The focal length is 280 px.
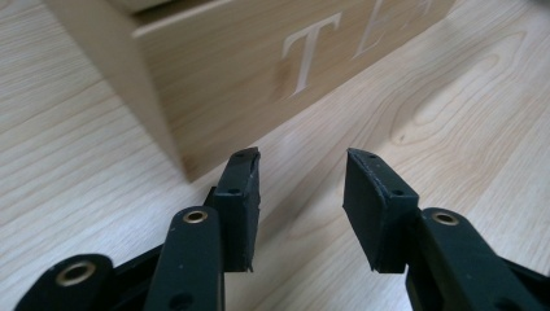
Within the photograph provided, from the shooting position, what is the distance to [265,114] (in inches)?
4.98

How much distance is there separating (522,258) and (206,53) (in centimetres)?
15.2

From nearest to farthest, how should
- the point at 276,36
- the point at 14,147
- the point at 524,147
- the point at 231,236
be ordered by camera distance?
the point at 231,236
the point at 276,36
the point at 14,147
the point at 524,147

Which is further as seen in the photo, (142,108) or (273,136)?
(273,136)

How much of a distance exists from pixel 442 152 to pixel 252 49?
0.115 metres

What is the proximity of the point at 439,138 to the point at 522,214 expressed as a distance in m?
0.051

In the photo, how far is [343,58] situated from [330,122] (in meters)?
0.033

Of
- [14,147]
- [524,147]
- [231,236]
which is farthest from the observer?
[524,147]

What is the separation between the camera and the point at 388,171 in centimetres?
8.1

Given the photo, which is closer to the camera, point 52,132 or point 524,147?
point 52,132

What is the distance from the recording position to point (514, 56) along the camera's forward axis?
0.655 feet

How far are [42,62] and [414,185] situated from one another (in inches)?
8.05

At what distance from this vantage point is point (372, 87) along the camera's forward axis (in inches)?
6.60

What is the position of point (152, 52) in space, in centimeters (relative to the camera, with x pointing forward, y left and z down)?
(6.7, 2.9, -2.5)

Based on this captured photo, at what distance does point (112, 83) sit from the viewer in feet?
0.456

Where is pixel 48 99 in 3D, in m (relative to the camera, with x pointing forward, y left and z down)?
(0.139, 0.113, -0.028)

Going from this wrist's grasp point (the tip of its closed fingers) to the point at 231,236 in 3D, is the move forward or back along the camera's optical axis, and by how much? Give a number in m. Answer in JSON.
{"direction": "back", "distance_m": 0.041}

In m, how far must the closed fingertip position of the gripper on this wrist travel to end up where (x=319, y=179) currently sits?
0.021

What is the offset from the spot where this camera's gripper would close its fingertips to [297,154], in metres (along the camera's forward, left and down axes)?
(0.024, -0.001, -0.008)

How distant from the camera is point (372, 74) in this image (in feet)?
0.569

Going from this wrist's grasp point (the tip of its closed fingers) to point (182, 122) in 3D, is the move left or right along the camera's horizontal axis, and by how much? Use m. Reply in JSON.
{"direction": "left", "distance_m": 0.040}

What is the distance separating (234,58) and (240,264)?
6.1 centimetres

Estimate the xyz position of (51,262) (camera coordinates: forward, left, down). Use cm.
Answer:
(10.2, 8.2, 3.9)

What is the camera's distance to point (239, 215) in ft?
0.234

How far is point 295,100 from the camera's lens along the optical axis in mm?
137

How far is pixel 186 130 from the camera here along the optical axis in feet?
0.314

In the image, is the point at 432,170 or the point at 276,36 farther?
the point at 432,170
